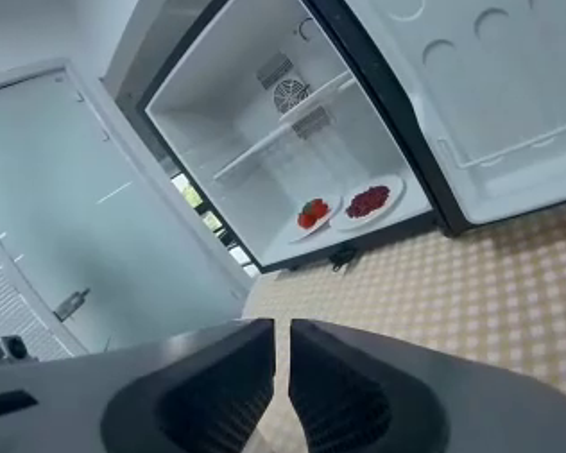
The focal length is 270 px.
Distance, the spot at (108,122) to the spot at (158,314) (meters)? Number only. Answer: 1.32
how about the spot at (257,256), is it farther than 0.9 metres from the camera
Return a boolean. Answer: False
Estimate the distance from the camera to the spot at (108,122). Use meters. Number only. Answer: 1.59
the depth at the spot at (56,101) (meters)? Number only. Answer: 1.35
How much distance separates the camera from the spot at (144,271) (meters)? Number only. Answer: 1.57
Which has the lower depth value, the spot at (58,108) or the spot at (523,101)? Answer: spot at (523,101)
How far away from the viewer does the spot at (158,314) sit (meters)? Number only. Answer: 1.55
